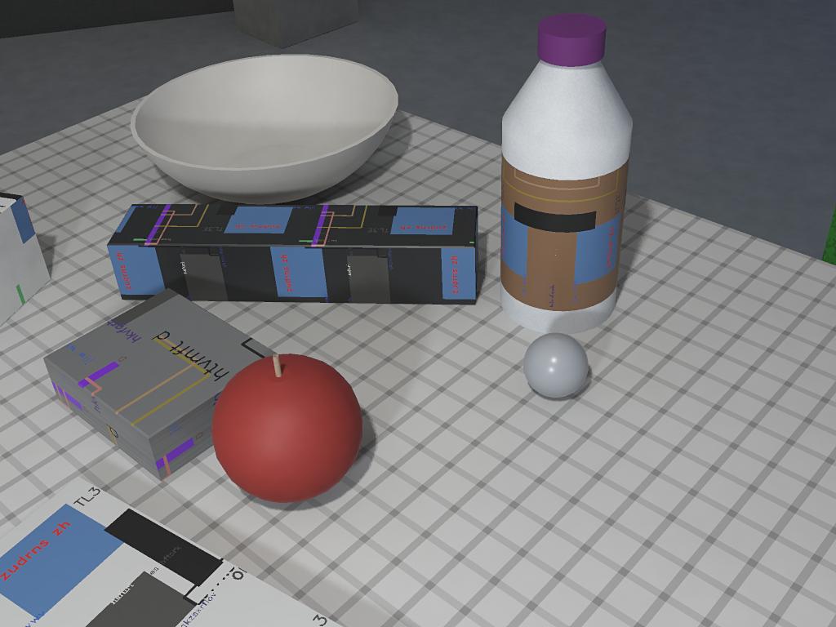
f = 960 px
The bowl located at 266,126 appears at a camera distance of 67.9 centimetres.
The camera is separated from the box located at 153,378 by 43.7 centimetres.
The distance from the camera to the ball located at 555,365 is 43.6 centimetres.
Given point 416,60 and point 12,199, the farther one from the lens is point 416,60.
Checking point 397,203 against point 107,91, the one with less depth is point 397,203.
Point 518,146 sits 44.2 centimetres from the camera.
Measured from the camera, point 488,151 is 65.6 centimetres away.
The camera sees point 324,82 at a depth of 67.7 centimetres.
